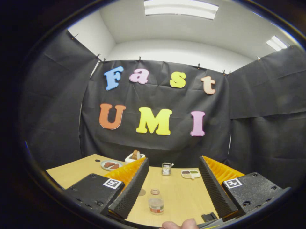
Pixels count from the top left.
Quick one: depth of the small metal rack at [166, 168] in inches?
Around 28 inches.
Is the divided dish at [190, 173] more distant from the camera than 20 inches?
yes
Distance from camera to the spot at pixel [196, 119] minus distance to the wooden table at [183, 193]: what is it in inches?
Roughly 23 inches.
how far the wooden table at [183, 193] from the small metal rack at [166, 168]
Measure in inches.
Best guess: 12 inches.
What distance is there between the divided dish at [190, 173] and the spot at pixel [193, 51] in inches?
Around 77 inches.
How far from the spot at pixel [113, 93] is the spot at pixel [196, 119] in inches?
About 40 inches, straight-line.
Looking at this photo, what's the depth of the spot at pixel [193, 51] in inches?
Roughly 53 inches.
In terms of distance from the camera, does the spot at pixel [168, 182] exceed the spot at pixel [248, 85]?
no
